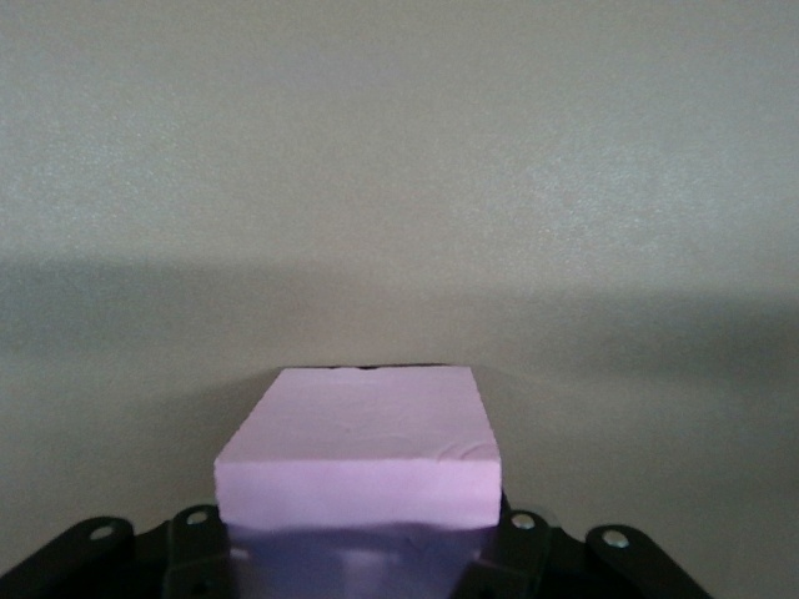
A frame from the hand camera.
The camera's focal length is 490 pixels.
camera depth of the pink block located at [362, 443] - 11 cm.
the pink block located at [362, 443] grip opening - 6 cm.
